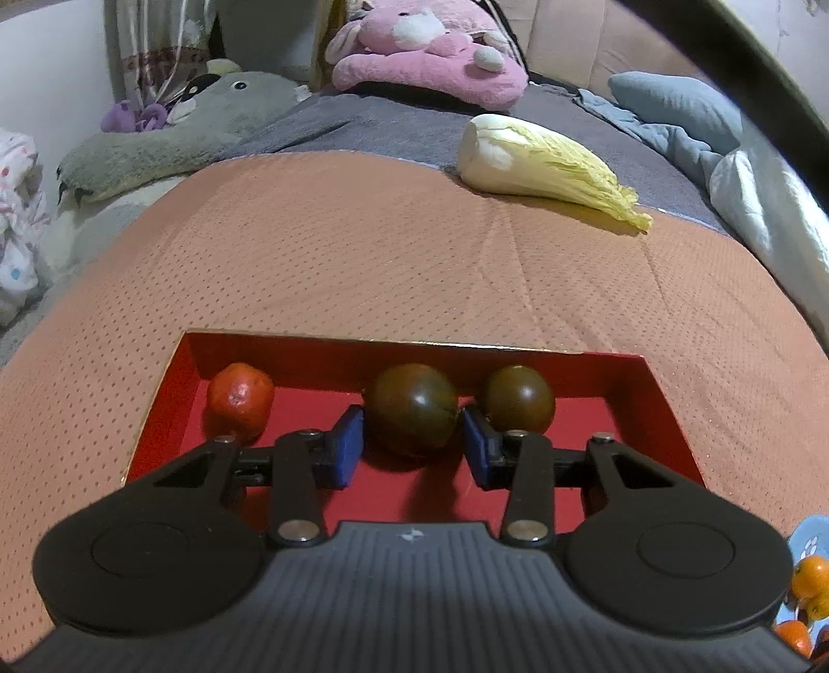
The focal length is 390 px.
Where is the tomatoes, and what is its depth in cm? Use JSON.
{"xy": [412, 409], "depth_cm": 14.3}
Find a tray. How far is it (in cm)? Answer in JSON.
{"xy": [668, 409], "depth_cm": 16.6}
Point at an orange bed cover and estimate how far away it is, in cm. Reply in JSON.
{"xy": [362, 259], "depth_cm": 25.5}
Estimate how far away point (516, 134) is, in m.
0.336
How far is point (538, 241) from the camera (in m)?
0.308
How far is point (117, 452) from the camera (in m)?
0.131
